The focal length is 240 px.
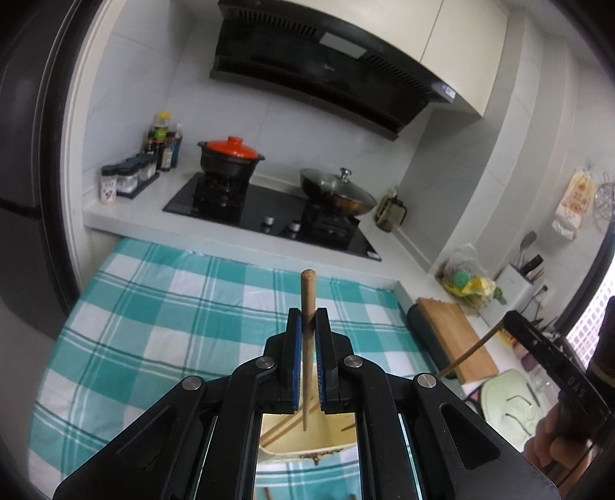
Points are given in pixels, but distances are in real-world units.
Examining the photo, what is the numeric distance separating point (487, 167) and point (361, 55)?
2.037ft

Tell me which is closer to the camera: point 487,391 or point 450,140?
point 487,391

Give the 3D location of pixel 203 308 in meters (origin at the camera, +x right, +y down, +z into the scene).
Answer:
(-0.215, 0.113, 0.460)

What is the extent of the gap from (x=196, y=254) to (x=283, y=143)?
68.2 centimetres

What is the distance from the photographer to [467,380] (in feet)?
1.354

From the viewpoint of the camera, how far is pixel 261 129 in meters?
0.946

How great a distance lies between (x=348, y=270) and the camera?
0.703 metres

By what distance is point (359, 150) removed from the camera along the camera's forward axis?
3.495 ft

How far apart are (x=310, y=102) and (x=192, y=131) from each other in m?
0.535

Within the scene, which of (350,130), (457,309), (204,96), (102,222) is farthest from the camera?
(350,130)

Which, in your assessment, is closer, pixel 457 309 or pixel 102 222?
pixel 102 222

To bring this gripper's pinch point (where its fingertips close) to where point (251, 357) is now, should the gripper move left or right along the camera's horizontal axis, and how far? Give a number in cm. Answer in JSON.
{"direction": "left", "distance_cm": 10.2}

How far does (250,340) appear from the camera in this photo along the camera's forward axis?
1.444ft

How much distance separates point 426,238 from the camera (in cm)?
95.0

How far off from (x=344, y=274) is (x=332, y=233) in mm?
204

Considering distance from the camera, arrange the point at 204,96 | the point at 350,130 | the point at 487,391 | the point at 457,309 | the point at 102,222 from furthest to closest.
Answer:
1. the point at 350,130
2. the point at 204,96
3. the point at 457,309
4. the point at 102,222
5. the point at 487,391

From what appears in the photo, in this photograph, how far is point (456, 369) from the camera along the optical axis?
0.447 metres

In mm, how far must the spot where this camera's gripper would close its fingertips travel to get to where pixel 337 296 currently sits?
546

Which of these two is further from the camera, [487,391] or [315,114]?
[315,114]

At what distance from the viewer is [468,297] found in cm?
75.8

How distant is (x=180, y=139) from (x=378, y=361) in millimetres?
1092

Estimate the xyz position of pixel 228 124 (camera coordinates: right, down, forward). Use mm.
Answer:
(-341, -580, 903)

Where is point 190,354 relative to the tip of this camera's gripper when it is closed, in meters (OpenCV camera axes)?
(-0.204, 0.143, 0.228)

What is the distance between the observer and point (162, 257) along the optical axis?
1.708 feet

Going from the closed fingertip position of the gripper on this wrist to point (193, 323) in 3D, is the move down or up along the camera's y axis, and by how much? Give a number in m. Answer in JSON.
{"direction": "down", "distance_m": 0.101}

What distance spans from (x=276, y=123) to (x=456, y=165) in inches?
31.91

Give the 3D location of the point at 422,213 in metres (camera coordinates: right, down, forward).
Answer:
(0.544, -0.192, 0.999)
